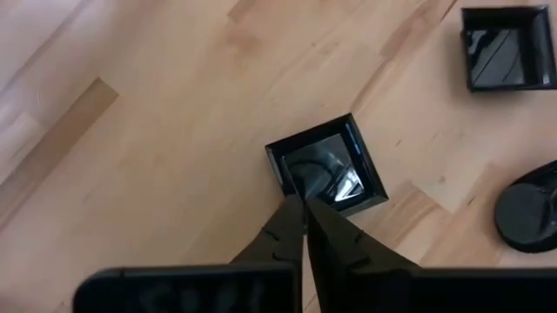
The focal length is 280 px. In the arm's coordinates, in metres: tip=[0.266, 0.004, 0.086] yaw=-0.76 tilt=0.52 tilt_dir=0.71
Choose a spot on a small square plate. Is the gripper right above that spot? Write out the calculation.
Small square plate: at (328, 165)
Where the gripper would land: (288, 207)
Gap right in the image ≈ 0.025 m
Gap up in the image ≈ 0.027 m
Image right, in the arm's axes = (cos(yaw), sin(yaw)) = (cos(-0.76), sin(-0.76)) = (0.725, -0.689)
Image up, in the arm's axes = (-sin(yaw), cos(yaw)) = (0.689, 0.725)
Move = gap right × image right + gap up × image up = 0.025 × (0.725, -0.689) + 0.027 × (0.689, 0.725) = (0.037, 0.002) m
New position = tip + move = (0.266, 0.004) + (0.037, 0.002) = (0.303, 0.006) m
Length of the move = √(0.037² + 0.002²) = 0.037 m
Lined up (within 0.02 m)? 0.037 ≥ 0.02, so no
